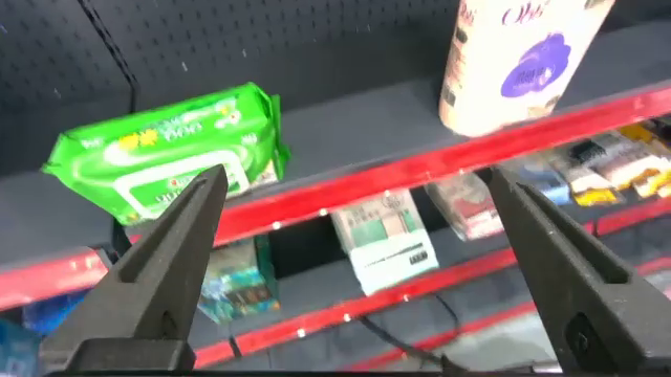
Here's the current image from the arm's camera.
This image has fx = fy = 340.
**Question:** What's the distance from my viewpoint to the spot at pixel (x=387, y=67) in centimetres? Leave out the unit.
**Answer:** 50.0

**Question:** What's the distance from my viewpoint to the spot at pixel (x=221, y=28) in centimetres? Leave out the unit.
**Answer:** 51.1

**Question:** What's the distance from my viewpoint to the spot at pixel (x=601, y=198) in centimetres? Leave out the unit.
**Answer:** 75.7

